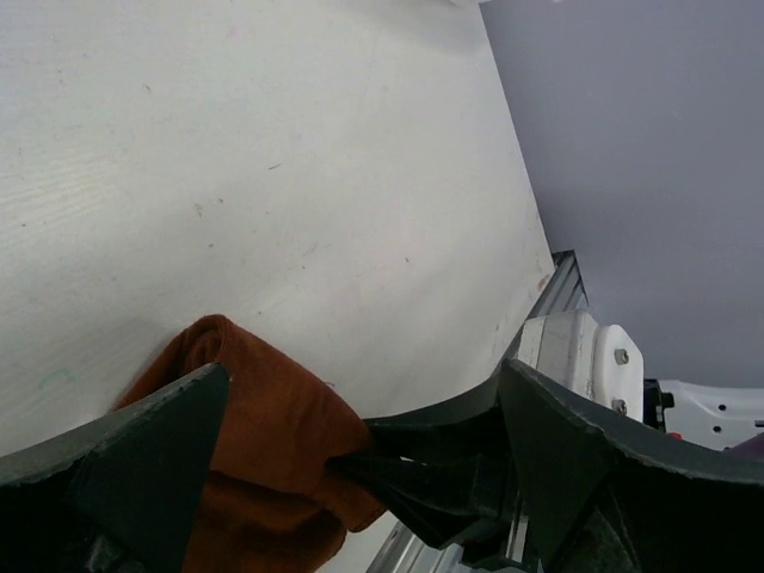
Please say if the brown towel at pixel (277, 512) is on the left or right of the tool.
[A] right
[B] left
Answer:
B
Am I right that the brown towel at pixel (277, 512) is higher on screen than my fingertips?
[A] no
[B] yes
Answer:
A
